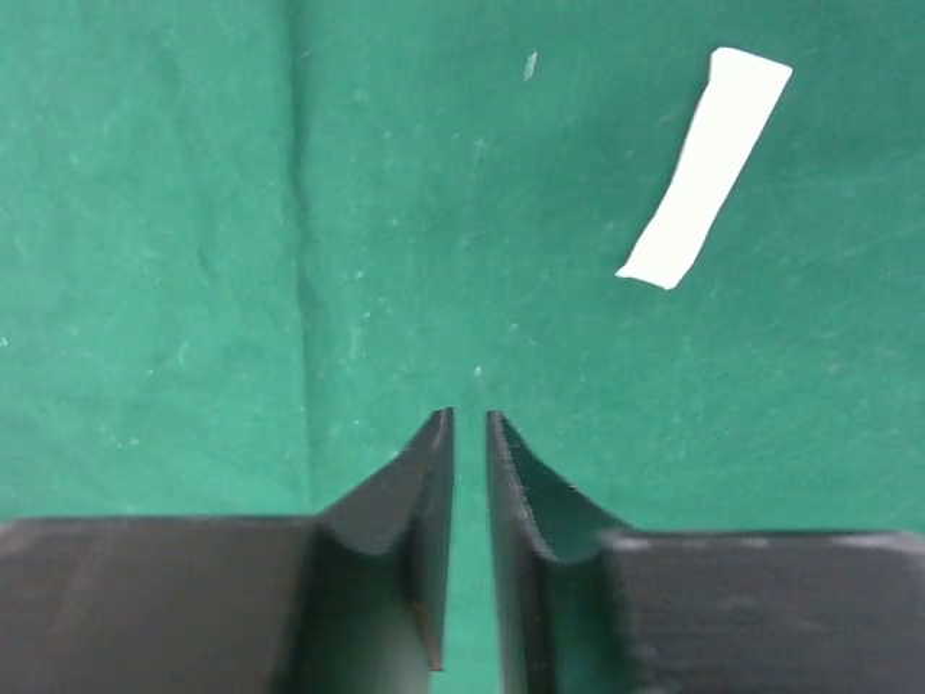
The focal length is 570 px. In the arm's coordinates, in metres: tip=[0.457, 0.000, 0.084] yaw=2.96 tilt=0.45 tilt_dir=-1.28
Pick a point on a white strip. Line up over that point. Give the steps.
White strip: at (746, 83)
Going straight down, the gripper lands at: (513, 318)
Gap right in the image ≈ 0.065 m
Gap up in the image ≈ 0.080 m
Image right, in the arm's axes = (cos(yaw), sin(yaw)) = (cos(2.96), sin(2.96)) = (-0.984, 0.181)
Image up, in the arm's axes = (-sin(yaw), cos(yaw)) = (-0.181, -0.984)
Move = gap right × image right + gap up × image up = 0.065 × (-0.984, 0.181) + 0.080 × (-0.181, -0.984) = (-0.078, -0.067) m
Goal = tip + move = (0.457, 0.000) + (-0.078, -0.067) = (0.379, -0.067) m
Distance to move = √((-0.078)² + (-0.067)²) = 0.103 m
Lined up already (within 0.02 m)? 0.103 ≥ 0.02, so no
